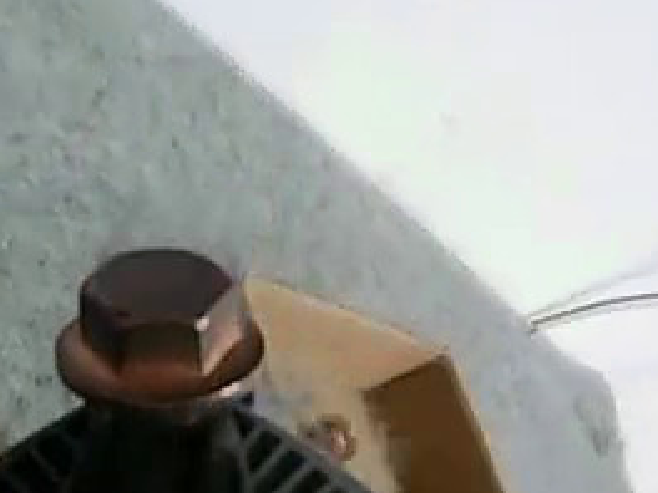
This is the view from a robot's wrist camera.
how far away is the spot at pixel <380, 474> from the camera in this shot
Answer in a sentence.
The depth at the spot at pixel <380, 474> is 45.5 cm.

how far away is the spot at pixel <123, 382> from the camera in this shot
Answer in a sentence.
The depth at the spot at pixel <123, 382> is 11.4 cm.

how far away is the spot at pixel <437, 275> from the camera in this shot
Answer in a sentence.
The depth at the spot at pixel <437, 275> is 67.2 cm.

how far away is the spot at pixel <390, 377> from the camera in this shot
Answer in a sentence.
The depth at the spot at pixel <390, 377> is 46.7 cm.

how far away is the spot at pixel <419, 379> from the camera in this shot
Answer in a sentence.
The depth at the spot at pixel <419, 379> is 46.3 cm.

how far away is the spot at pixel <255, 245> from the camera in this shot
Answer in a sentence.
The depth at the spot at pixel <255, 245> is 47.8 cm.

